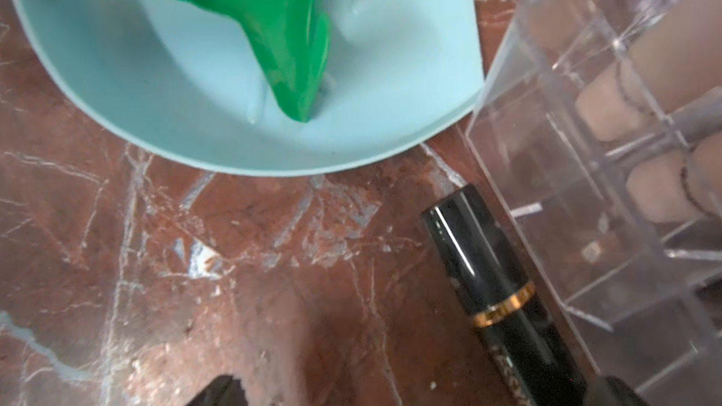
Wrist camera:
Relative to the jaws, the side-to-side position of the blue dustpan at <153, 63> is 0.084 meters left.
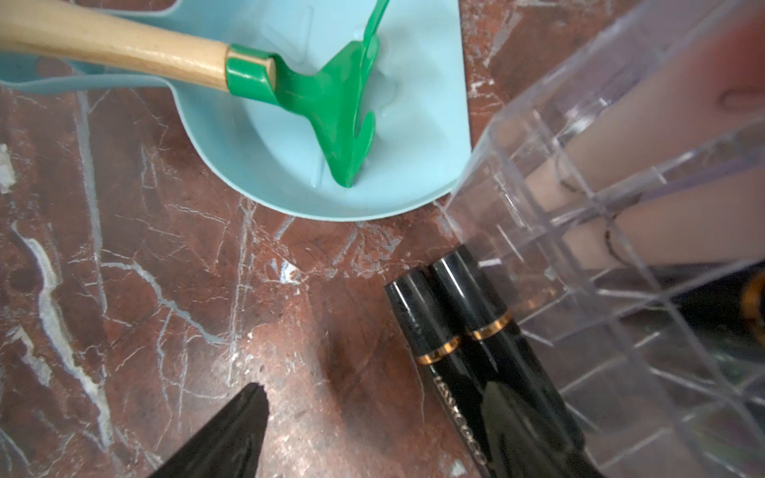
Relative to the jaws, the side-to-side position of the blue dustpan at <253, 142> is 0.061 meters left.
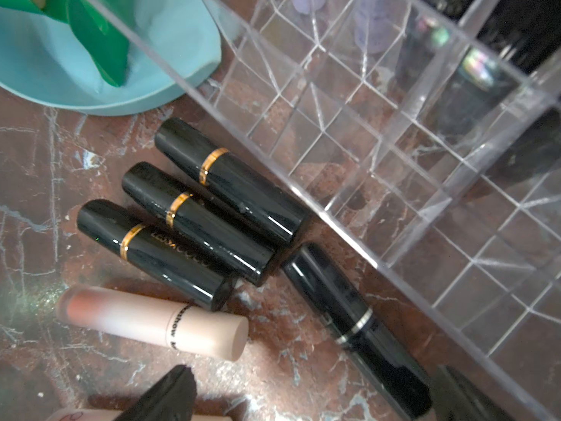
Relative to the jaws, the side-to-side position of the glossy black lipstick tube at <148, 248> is 0.075 meters left.
